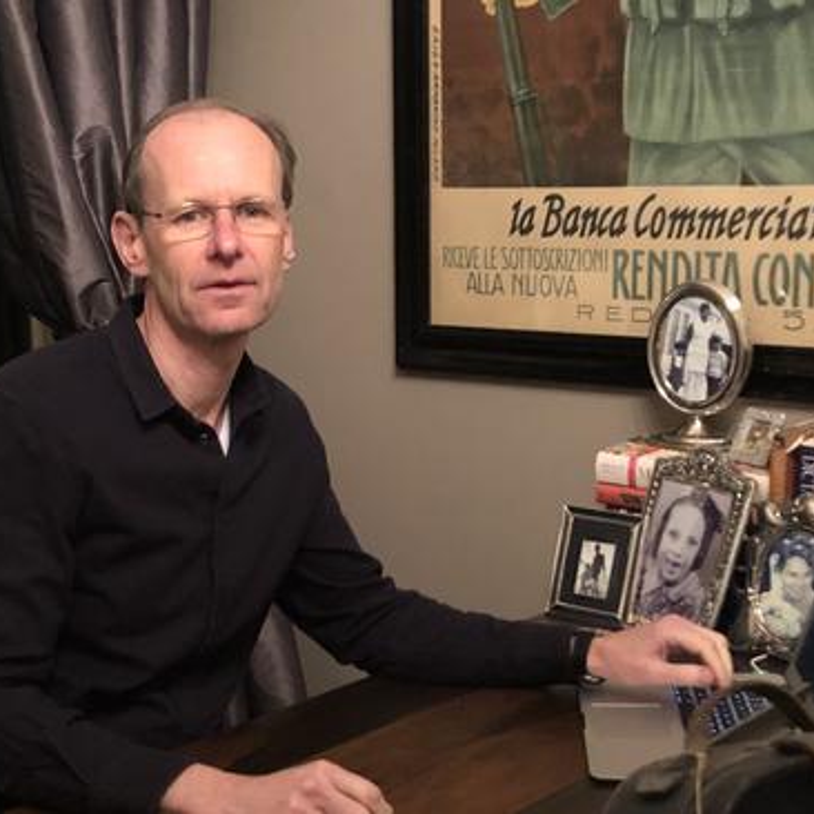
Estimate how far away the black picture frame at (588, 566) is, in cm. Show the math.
Opposite edges: (604, 509), (584, 625)
Real span ~ 14.9 cm
Span in the image = sqrt((604 - 584)**2 + (625 - 509)**2) = 118 px
Focal length ~ 1320 px
Depth = focal length * real span / span in the image = 1320 * 14.9 / 118 = 166.7 cm
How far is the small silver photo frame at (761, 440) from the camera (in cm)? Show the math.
Opposite edges: (768, 408), (742, 464)
Real span ~ 7.6 cm
Span in the image = sqrt((768 - 742)**2 + (464 - 408)**2) = 62 px
Depth = focal length * real span / span in the image = 1320 * 7.6 / 62 = 161.8 cm
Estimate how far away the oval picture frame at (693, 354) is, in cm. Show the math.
Opposite edges: (699, 281), (699, 447)
Real span ~ 21.7 cm
Span in the image = 447 - 281 = 166 px
Depth = focal length * real span / span in the image = 1320 * 21.7 / 166 = 172.6 cm
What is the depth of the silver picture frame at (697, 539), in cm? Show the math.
Opposite edges: (709, 451), (676, 615)
Real span ~ 20.4 cm
Span in the image = sqrt((709 - 676)**2 + (615 - 451)**2) = 167 px
Depth = focal length * real span / span in the image = 1320 * 20.4 / 167 = 161.2 cm
